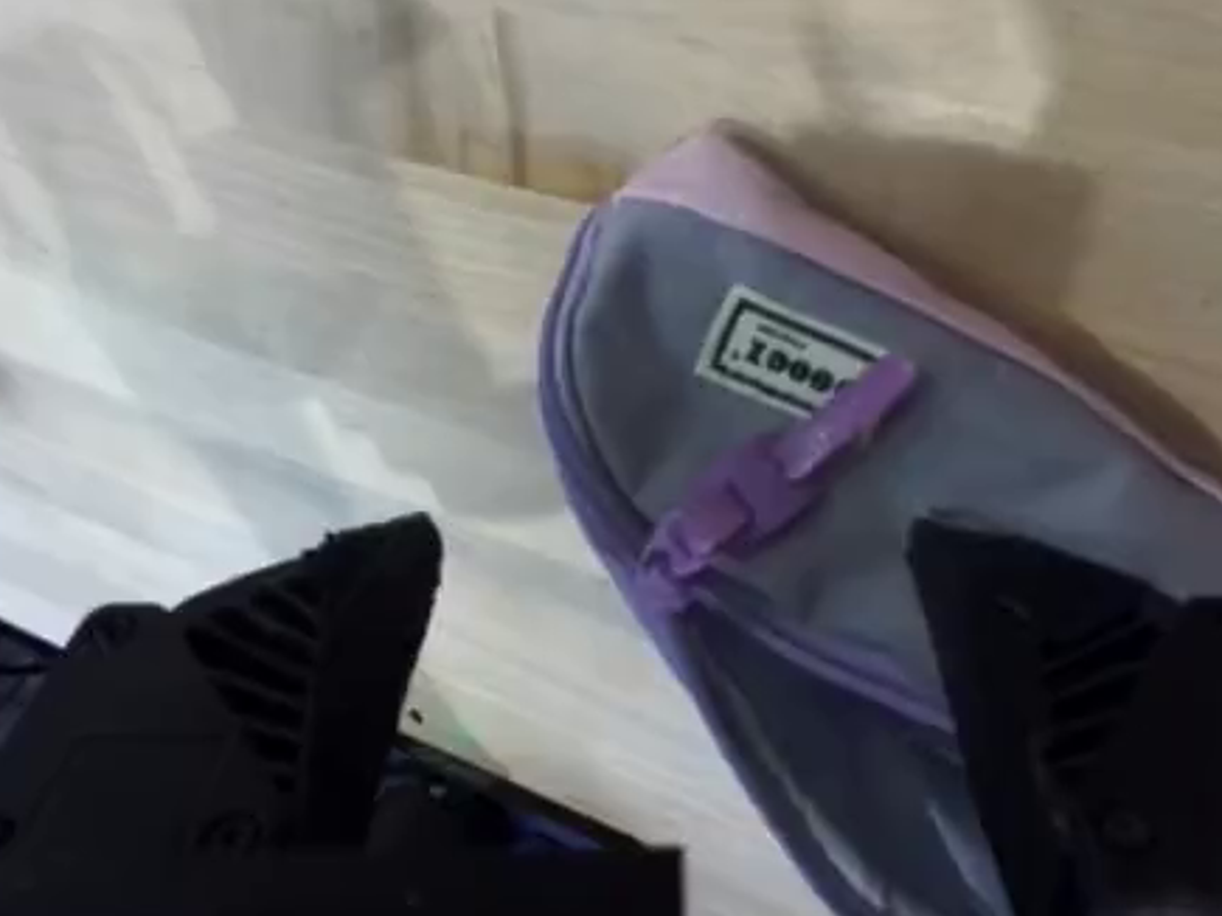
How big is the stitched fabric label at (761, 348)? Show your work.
Real size ≈ 2.9 cm
Endpoints: (711, 326), (839, 384)
Size in the image = √((839 - 711)² + (384 - 326)²) = 141 px
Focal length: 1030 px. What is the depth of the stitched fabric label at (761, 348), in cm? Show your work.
Depth = focal length × real size / size in the image = 1030 × 2.9 / 141 = 21.2 cm
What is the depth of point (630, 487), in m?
0.208
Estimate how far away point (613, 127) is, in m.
0.259
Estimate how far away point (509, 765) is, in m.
0.459
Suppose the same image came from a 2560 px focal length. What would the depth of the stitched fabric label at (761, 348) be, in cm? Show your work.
Depth = focal length × real size / size in the image = 2560 × 2.9 / 141 = 52.7 cm
